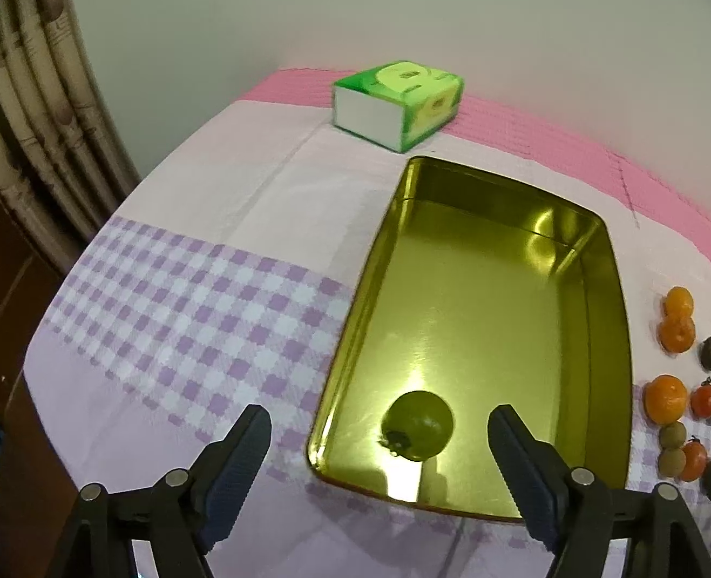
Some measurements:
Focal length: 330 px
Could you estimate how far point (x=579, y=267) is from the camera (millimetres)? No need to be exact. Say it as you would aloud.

Two hundred forty-six millimetres.

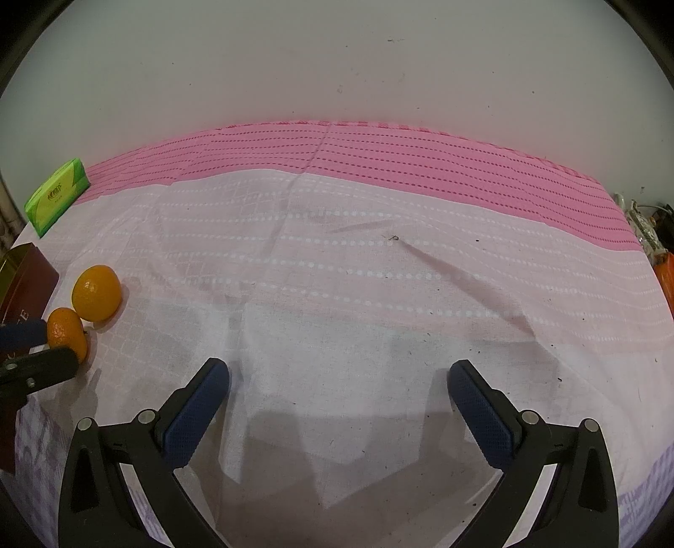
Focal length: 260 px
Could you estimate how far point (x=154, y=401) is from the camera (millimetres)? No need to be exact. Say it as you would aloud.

Ninety-six millimetres.

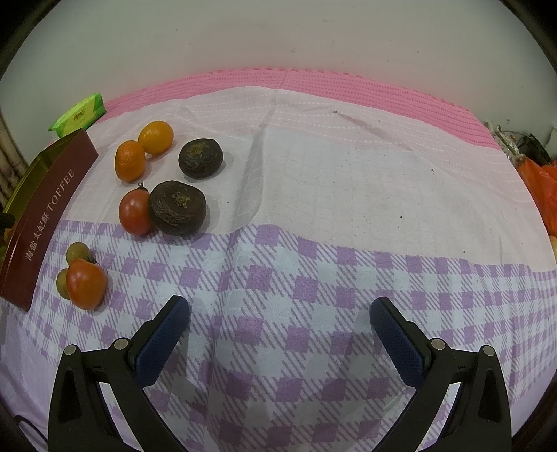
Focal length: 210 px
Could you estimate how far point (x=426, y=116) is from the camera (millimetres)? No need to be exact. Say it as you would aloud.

Two hundred fifty-nine millimetres.

